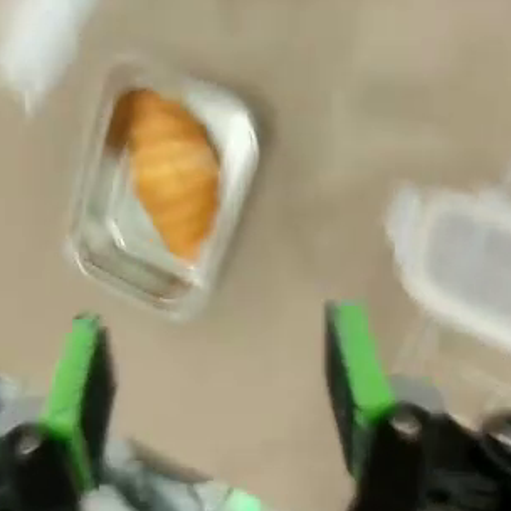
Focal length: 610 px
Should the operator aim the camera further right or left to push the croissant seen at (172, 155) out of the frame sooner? right
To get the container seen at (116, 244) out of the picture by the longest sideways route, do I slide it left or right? right
